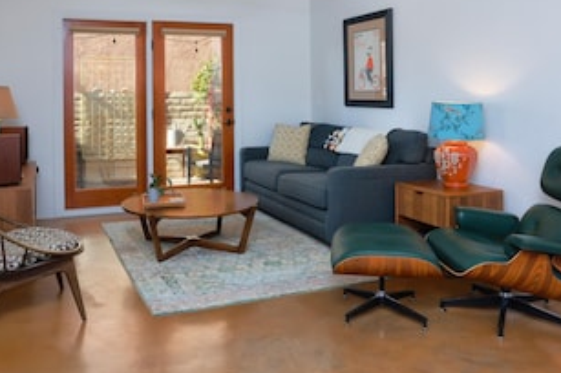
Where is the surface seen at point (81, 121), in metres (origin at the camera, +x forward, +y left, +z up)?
(5.63, 2.20, 0.72)

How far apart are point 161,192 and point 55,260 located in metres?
1.41

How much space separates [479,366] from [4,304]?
2.66 metres

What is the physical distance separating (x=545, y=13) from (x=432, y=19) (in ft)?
3.63

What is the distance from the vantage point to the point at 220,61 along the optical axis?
6.20m

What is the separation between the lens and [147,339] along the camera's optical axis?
2827mm

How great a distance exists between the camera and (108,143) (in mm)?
5793

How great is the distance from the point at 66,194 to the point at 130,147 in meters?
0.86

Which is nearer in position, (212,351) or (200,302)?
(212,351)

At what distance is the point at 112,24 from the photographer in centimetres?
558

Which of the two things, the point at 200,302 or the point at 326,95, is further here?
the point at 326,95

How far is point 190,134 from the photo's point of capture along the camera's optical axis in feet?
20.3

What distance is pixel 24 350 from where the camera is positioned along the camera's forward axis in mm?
2642

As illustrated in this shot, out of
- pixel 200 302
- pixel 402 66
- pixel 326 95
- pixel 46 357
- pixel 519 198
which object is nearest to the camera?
pixel 46 357

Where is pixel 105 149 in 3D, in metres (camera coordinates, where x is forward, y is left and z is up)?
(5.78, 1.97, 0.43)

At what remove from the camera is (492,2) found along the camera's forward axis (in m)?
4.06

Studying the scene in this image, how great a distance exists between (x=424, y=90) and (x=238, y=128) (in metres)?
2.37

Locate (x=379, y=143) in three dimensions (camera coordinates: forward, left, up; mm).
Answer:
(4755, -839, 394)

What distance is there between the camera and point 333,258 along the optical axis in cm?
298

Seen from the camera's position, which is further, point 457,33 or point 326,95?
point 326,95

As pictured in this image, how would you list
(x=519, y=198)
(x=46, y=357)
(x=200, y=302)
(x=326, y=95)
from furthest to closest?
(x=326, y=95) > (x=519, y=198) > (x=200, y=302) > (x=46, y=357)

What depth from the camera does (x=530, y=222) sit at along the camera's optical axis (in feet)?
11.1

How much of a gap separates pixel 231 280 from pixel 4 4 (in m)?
3.83
